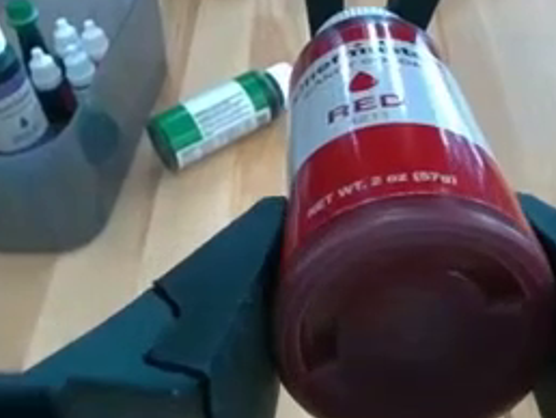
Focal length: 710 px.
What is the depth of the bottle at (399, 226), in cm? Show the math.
True size ≈ 3.1 cm
Edge pixels: (288, 218), (535, 237)
Size in the image = √((535 - 288)² + (237 - 218)²) = 248 px
Distance = focal length · true size / size in the image = 710 · 3.1 / 248 = 8.9 cm
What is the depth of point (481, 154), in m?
0.100
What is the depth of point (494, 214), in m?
0.082
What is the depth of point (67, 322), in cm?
34.9
